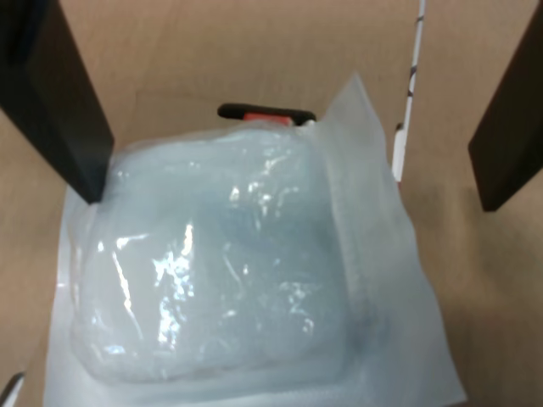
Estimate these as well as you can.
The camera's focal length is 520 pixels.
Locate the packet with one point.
(238, 271)
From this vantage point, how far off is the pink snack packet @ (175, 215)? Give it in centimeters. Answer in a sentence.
I'd need a view that shows the pink snack packet, and this one doesn't.
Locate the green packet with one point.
I can't tell, because I don't see any green packet.
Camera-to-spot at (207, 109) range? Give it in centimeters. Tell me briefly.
The depth at the spot at (207, 109) is 14.8 centimeters.
